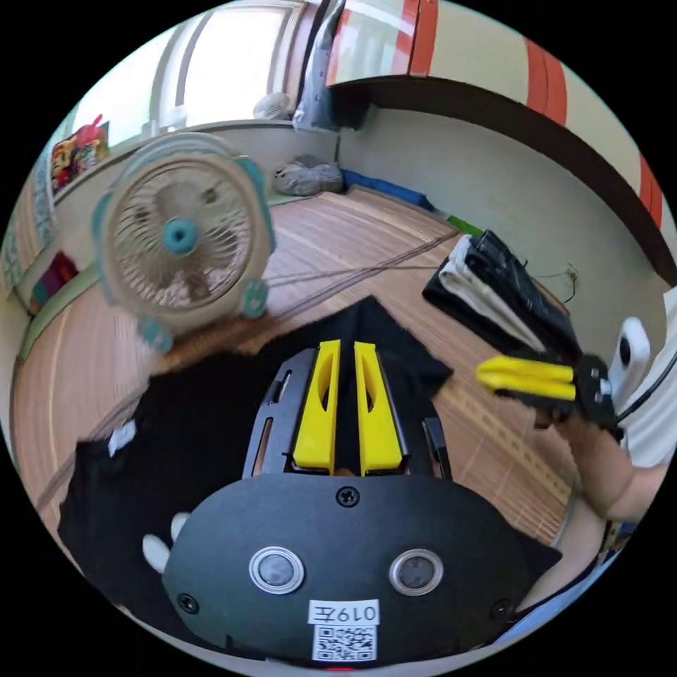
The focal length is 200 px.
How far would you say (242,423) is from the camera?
289mm

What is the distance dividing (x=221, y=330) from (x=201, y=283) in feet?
0.404

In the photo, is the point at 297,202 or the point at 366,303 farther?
the point at 297,202

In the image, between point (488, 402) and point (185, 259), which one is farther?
point (488, 402)

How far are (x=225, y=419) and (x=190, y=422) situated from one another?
2.54 inches

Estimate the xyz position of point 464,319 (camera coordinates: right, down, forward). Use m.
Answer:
(0.345, -0.071, 0.498)

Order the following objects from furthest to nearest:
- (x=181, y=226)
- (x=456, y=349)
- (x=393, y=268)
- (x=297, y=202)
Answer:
(x=297, y=202) > (x=393, y=268) > (x=456, y=349) > (x=181, y=226)

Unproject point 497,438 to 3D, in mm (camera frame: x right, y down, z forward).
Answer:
(314, 190, 300)

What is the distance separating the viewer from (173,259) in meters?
0.276

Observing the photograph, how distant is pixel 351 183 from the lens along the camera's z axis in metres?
1.238

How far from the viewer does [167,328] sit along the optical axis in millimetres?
322

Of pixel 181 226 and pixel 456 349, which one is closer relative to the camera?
pixel 181 226

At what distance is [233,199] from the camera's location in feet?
0.986

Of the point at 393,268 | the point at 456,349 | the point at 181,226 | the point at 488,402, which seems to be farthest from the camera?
the point at 393,268

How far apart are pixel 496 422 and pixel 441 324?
28.5 centimetres

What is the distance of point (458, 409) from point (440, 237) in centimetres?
98.6

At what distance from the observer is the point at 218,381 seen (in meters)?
0.327

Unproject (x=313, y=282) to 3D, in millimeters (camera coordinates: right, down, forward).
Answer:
(-83, -180, 556)

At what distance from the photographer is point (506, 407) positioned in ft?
1.110

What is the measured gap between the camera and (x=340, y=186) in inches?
48.88

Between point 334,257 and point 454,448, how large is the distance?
648mm

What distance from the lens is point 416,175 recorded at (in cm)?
104.7

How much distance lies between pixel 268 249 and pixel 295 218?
0.641 meters
